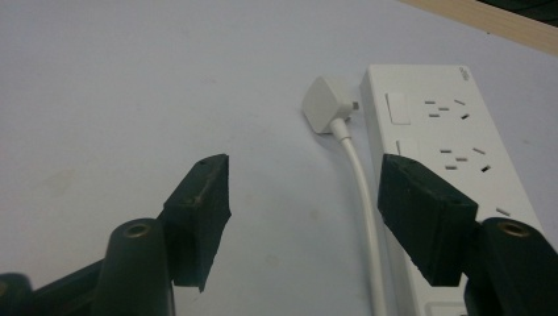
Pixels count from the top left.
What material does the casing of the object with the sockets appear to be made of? The casing appears to be made of hard plastic.
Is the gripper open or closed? The gripper is open.
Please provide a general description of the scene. A white power strip with several sockets and switches lies on a pale surface, and a white plug with an attached cable rests beside it. Two dark gripper fingers extend into view from the lower part of the image. A light wood-coloured edge is visible in the upper right corner.
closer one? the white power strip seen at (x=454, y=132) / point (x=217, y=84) the white power strip seen at (x=454, y=132)
